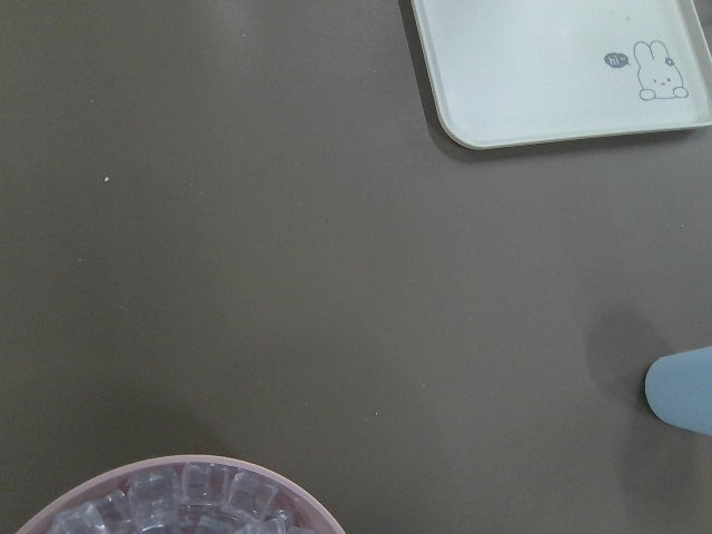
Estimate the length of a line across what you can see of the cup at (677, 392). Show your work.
Real size ≈ 5.8 cm
Edge pixels: (677, 353), (677, 426)
Size in pixels = 426 − 353 = 73 px
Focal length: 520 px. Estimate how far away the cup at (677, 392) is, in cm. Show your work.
Depth = focal length × real size ÷ size in pixels = 520 × 5.8 ÷ 73 = 41.3 cm
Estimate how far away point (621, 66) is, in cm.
49.5
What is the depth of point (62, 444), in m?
0.331
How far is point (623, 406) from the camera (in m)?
0.429
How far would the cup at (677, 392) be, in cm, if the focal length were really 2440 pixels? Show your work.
Depth = focal length × real size ÷ size in pixels = 2440 × 5.8 ÷ 73 = 193.9 cm
